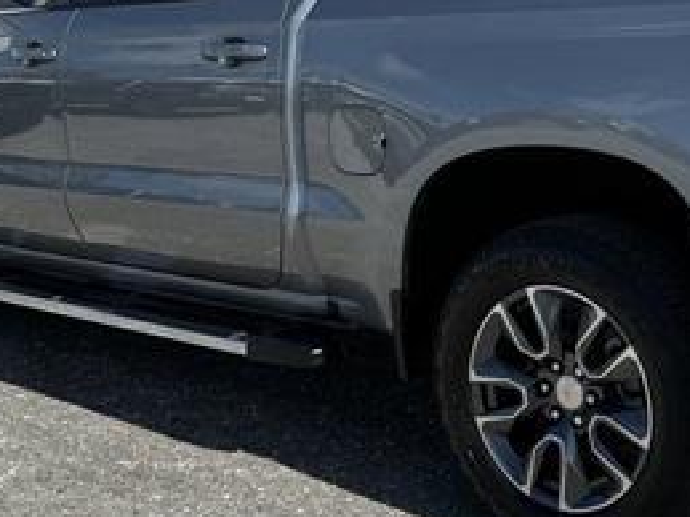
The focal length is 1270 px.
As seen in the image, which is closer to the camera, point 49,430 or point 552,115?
point 552,115

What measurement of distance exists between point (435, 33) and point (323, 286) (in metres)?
0.90

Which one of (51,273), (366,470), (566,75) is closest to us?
(566,75)

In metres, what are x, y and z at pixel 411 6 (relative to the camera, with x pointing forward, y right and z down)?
(3.38, 0.18, -0.67)

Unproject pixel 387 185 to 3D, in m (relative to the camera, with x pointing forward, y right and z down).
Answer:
(3.48, 0.12, -0.20)

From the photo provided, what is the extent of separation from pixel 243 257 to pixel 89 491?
32.3 inches

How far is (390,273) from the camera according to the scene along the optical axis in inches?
140

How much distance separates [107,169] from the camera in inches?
174

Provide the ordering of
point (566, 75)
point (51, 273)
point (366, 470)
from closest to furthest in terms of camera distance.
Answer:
point (566, 75) < point (366, 470) < point (51, 273)

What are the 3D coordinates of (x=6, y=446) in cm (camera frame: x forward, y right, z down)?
(437, -108, 61)

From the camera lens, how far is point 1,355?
18.1 ft

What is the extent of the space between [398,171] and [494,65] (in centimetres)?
45

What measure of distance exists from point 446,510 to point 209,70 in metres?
1.49

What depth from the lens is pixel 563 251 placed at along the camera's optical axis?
3091 mm

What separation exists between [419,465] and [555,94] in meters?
1.46

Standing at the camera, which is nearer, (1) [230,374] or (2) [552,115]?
(2) [552,115]

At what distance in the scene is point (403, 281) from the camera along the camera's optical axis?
3552mm

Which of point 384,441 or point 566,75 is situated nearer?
point 566,75

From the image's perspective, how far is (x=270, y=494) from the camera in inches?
151

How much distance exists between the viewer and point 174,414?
15.1 feet

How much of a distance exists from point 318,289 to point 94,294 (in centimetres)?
112

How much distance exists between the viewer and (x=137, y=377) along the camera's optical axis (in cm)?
508

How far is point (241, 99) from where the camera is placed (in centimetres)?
384
